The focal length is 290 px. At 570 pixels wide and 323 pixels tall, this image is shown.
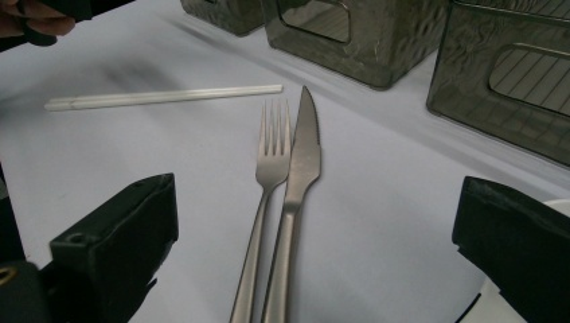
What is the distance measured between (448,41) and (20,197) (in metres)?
0.322

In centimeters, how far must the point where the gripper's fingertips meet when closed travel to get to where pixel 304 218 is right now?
6.5

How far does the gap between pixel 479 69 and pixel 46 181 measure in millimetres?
318

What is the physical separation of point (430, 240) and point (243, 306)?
101mm

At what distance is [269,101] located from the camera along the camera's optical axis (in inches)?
9.83

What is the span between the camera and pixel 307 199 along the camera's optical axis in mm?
180

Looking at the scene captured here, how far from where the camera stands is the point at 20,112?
0.311 metres

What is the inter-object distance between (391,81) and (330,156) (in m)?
0.087

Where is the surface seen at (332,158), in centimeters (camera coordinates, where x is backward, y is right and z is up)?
(-19.7, 3.2, 0.2)

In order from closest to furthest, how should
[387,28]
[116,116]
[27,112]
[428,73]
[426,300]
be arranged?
[426,300] < [387,28] < [428,73] < [116,116] < [27,112]

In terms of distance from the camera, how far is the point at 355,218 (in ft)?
0.542

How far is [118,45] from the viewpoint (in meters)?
0.386

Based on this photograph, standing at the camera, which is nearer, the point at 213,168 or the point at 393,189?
the point at 393,189

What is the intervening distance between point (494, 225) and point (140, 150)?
9.33 inches

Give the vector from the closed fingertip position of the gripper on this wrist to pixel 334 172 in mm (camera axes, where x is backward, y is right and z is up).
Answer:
(-77, 23, -1)

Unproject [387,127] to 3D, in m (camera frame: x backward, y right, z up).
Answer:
(-0.207, 0.073, 0.024)

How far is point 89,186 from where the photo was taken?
0.722 feet

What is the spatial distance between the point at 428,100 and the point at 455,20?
0.057m

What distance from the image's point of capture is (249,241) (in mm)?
168

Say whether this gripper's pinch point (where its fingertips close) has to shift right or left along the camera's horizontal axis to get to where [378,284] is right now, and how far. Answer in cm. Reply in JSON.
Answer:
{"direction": "right", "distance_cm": 3.6}

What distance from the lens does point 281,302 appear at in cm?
14.1

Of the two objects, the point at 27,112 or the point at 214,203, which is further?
the point at 27,112

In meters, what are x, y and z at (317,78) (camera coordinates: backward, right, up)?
(-0.259, 0.029, 0.073)

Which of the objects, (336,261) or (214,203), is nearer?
(336,261)

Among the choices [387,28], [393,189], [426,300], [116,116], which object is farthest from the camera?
[116,116]

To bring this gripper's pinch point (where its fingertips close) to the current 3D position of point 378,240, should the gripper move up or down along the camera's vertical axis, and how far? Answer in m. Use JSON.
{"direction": "down", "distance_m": 0.035}

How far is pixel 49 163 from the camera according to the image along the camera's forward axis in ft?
0.807
